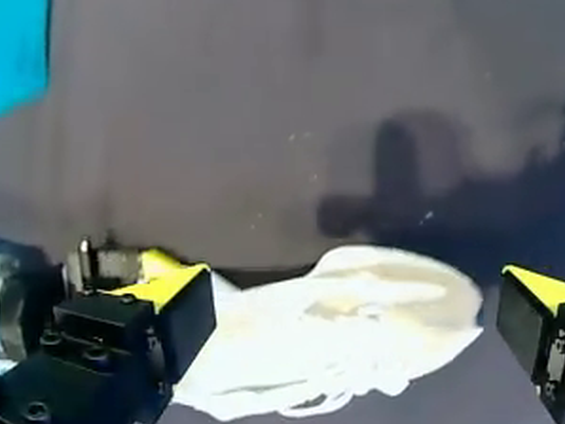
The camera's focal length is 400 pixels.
Question: is the camera less than 800 mm away from point (63,224)
Answer: yep

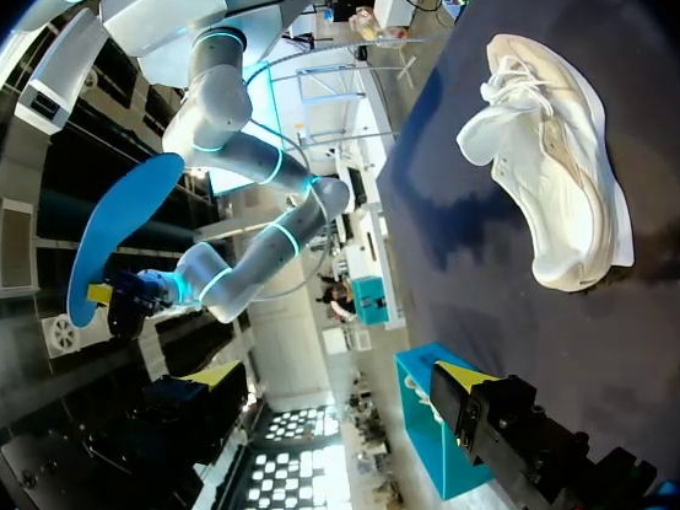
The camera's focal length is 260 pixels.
Question: is the camera less than 4000 mm away from point (360,417)
Answer: nope

